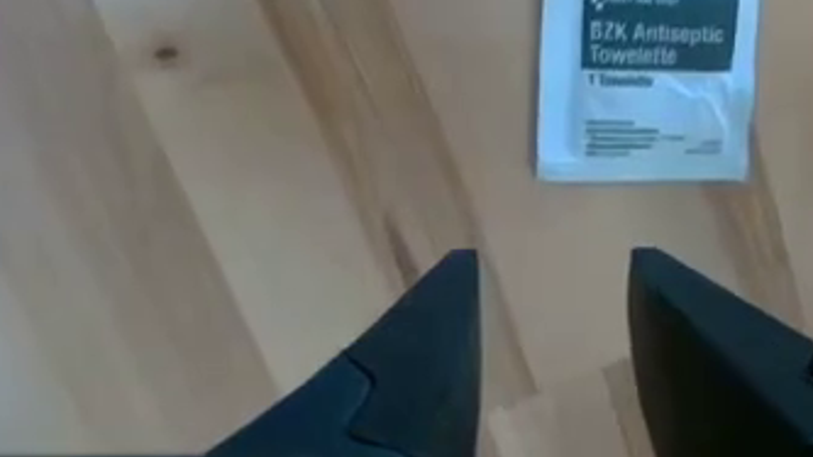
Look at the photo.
(1) Suppose a toy car drives from the packet marked antiseptic towelette straight to the photo's right side. Does it have to cross the middle of the photo?
Solution: no
(2) Turning the image 90 degrees counterclockwise, in which half would the packet marked antiseptic towelette land, bottom or top?
Solution: top
